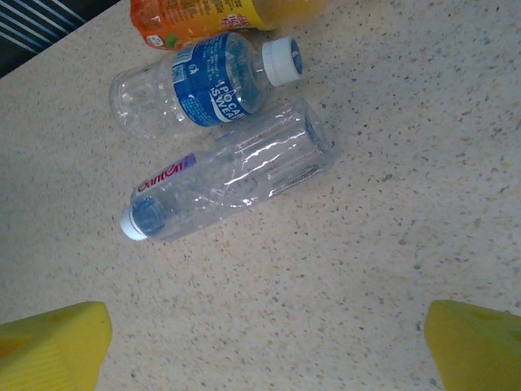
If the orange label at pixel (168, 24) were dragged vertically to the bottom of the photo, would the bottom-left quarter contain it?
yes
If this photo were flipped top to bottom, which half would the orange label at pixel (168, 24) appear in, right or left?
left
